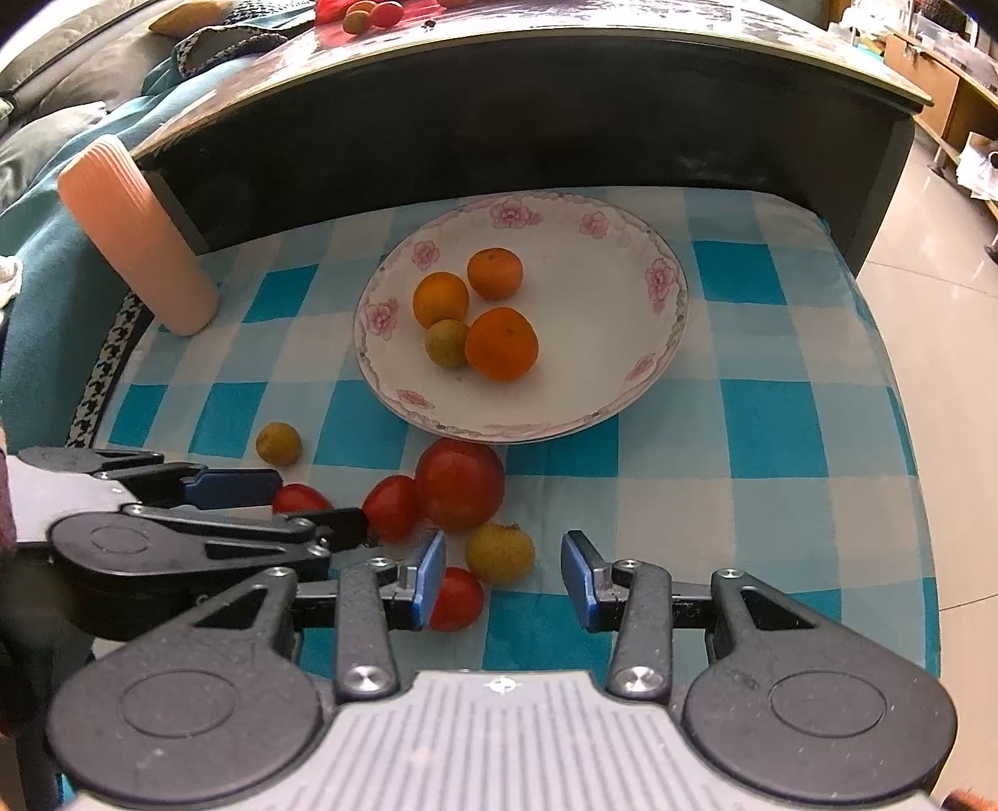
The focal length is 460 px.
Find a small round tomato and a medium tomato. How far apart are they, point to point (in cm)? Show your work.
Small round tomato: pixel (459, 606), depth: about 18.4 cm
Medium tomato: pixel (459, 477), depth: about 19.7 cm
Offset across the image: about 5.4 cm
Depth offset = 19.7 - 18.4 = 1.3 cm
Straight-line distance = sqrt(offset across the image^2 + depth offset^2) = sqrt(5.4^2 + 1.3^2) = 5.6 cm
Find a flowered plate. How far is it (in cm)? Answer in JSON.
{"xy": [600, 297], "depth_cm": 26.0}
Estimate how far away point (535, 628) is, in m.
0.193
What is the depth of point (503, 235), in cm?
28.9
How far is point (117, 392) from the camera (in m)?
0.308
